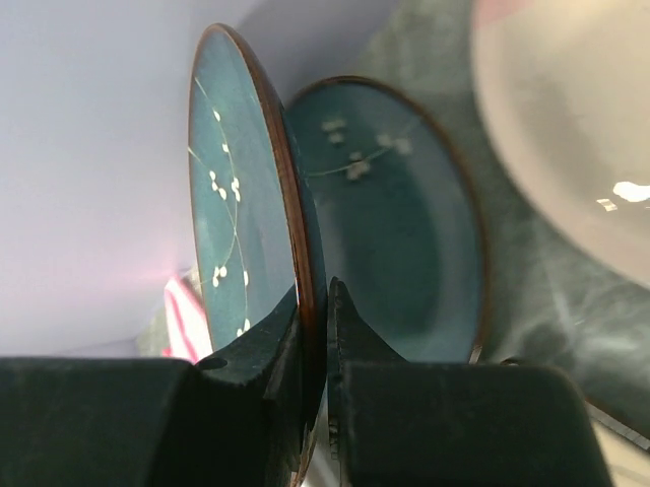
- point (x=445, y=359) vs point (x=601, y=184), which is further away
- Point (x=445, y=359).
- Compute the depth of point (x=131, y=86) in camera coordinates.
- 21.9cm.
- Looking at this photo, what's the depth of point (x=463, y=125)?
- 19.2cm.
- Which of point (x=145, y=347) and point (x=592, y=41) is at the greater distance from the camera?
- Point (x=145, y=347).
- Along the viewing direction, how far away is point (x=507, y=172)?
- 17.7cm.
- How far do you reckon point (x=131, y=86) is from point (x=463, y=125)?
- 18.0cm.
